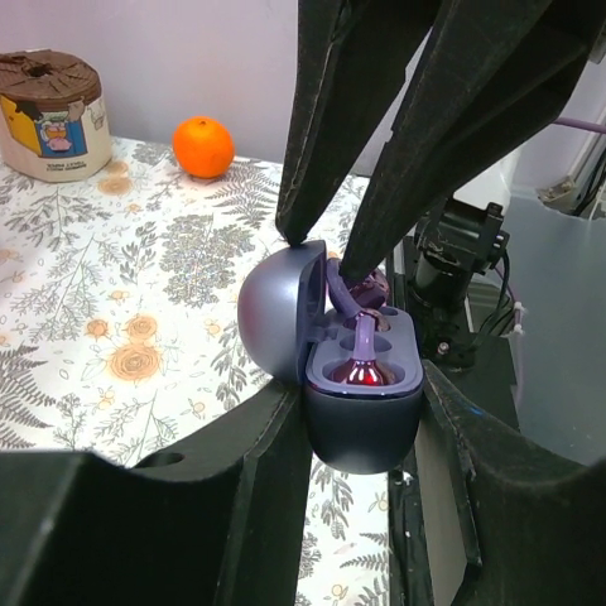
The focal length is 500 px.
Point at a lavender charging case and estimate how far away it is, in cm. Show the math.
Location: (362, 428)
Edge pixels: (274, 253), (407, 451)
Apparent size = sqrt((407 - 274)**2 + (451 - 253)**2) = 239 px
Actual size ~ 5.4 cm
Depth = focal length * actual size / apparent size = 500 * 5.4 / 239 = 11.3 cm
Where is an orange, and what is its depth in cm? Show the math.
Location: (203, 144)
Edge pixels: (189, 119), (217, 175)
Apparent size = sqrt((217 - 189)**2 + (175 - 119)**2) = 63 px
Actual size ~ 7.5 cm
Depth = focal length * actual size / apparent size = 500 * 7.5 / 63 = 59.5 cm
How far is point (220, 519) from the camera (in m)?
0.055
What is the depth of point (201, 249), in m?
0.565
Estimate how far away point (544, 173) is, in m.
0.780
